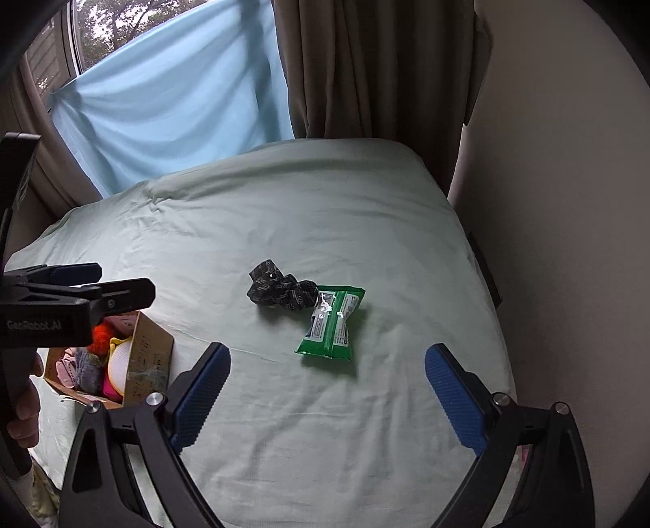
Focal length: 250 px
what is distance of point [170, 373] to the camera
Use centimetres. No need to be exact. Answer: about 33 centimetres
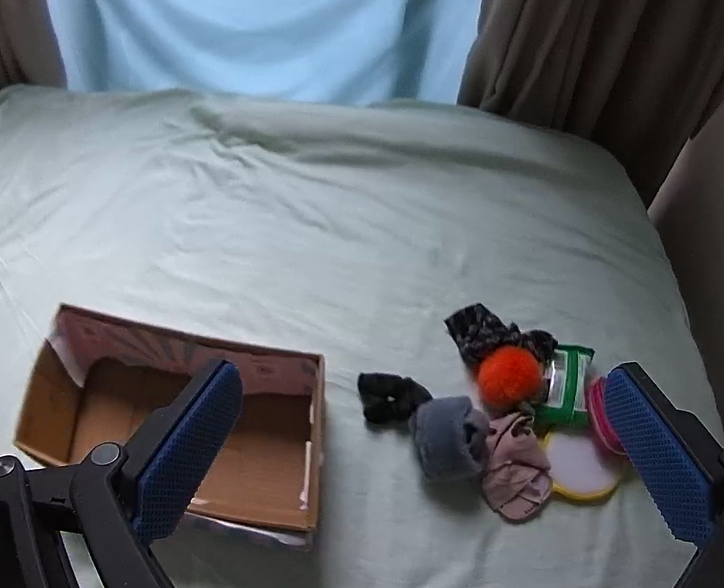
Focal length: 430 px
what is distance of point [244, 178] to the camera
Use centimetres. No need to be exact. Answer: about 66 centimetres
